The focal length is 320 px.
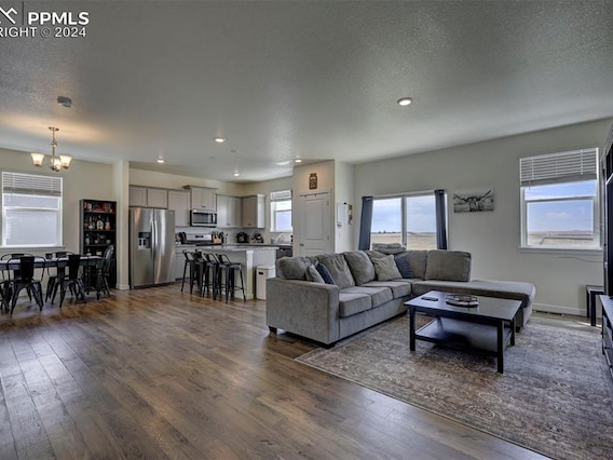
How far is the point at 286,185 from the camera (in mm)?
8965

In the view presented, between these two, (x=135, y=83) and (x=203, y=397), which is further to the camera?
(x=135, y=83)

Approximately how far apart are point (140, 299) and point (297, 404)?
467 cm

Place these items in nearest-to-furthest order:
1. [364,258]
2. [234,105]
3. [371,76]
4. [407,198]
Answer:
[371,76], [234,105], [364,258], [407,198]

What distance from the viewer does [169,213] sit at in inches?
300

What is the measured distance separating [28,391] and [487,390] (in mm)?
3632

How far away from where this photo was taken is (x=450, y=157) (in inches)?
233

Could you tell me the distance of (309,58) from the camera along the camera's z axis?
9.25 feet

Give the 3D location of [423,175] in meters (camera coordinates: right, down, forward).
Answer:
(2.29, -1.07, 6.27)

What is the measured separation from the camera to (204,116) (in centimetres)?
421

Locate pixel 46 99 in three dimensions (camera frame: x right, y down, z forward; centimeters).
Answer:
(-297, -149, 355)

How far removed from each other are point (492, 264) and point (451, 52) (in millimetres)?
3997

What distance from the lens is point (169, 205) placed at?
822 centimetres

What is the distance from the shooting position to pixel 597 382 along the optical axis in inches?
105

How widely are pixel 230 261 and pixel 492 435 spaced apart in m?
4.93

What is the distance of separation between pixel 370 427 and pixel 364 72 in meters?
2.98

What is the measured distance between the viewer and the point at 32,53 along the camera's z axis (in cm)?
263

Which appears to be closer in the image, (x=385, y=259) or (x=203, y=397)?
(x=203, y=397)

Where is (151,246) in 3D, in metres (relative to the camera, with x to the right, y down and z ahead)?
(-3.59, 0.39, 7.24)

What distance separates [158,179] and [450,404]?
26.5 ft

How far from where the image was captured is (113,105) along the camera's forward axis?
3763 millimetres

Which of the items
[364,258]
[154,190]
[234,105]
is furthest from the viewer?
[154,190]
